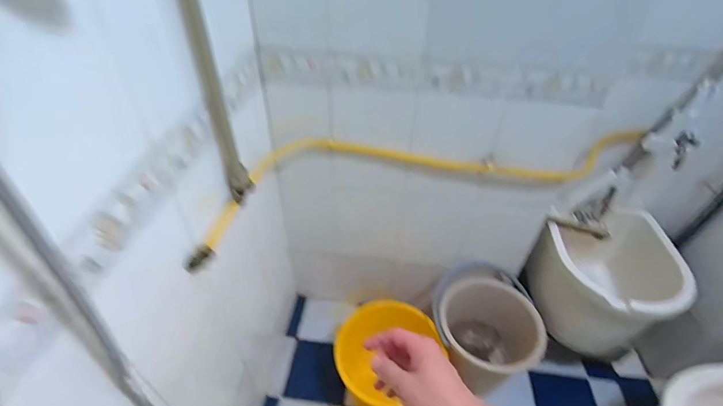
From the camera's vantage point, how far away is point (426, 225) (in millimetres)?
1177

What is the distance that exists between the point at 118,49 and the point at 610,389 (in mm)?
1619

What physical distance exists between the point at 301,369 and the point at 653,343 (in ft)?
3.905

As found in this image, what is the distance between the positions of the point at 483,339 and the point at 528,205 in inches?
22.16

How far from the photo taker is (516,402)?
128.1 centimetres

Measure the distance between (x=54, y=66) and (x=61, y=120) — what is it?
1.94 inches

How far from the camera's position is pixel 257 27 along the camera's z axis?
2.531 feet

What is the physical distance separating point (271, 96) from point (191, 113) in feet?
1.062

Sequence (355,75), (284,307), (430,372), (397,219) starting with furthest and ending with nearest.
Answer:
(284,307)
(397,219)
(355,75)
(430,372)

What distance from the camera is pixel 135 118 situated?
0.456 metres

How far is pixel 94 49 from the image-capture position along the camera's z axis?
384mm

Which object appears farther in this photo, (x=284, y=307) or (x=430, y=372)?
(x=284, y=307)

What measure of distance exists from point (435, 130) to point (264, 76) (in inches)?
16.61

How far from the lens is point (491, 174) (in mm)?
987

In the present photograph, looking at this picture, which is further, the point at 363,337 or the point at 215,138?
the point at 363,337

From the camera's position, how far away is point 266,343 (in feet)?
3.898

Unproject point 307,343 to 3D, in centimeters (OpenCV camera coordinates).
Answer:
(-19.4, 50.6, 132.6)

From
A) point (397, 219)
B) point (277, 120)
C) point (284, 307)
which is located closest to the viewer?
point (277, 120)

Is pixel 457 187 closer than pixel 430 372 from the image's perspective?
No

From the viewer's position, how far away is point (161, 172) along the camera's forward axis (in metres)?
0.520

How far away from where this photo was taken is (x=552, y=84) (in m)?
0.749

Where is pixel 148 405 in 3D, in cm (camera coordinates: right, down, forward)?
(-30.8, 29.3, 53.1)

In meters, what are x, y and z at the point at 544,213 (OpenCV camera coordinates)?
(0.536, 0.029, 1.074)
